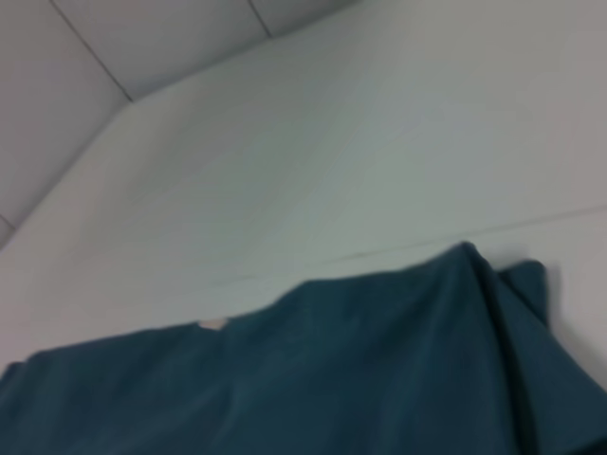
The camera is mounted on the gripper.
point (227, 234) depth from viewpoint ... 58.3 cm.
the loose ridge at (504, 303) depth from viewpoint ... 32.9 cm.
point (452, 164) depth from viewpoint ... 47.2 cm.
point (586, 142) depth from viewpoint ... 41.0 cm.
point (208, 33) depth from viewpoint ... 103.1 cm.
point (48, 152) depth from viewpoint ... 105.6 cm.
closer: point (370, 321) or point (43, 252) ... Point (370, 321).
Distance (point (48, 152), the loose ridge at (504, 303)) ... 95.0 cm.
